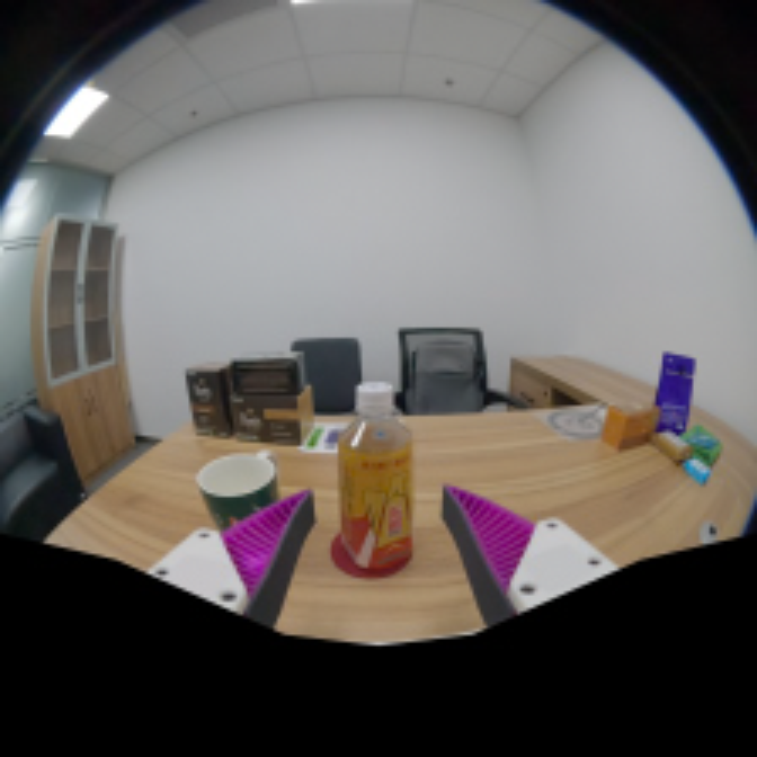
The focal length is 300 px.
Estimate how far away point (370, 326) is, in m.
1.72
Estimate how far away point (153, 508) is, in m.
0.29
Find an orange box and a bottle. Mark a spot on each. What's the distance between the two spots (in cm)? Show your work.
Orange box: at (626, 427), depth ≈ 41.4 cm
Bottle: at (373, 451), depth ≈ 21.9 cm
Difference in the image plane ≈ 48.9 cm
Depth difference = 41.4 - 21.9 = 19.5 cm
Straight-line distance = √(difference in the image plane² + depth difference²) = √(48.9² + 19.5²) = 52.6 cm
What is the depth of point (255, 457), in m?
0.31
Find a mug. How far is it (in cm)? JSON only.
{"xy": [238, 478], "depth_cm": 30.9}
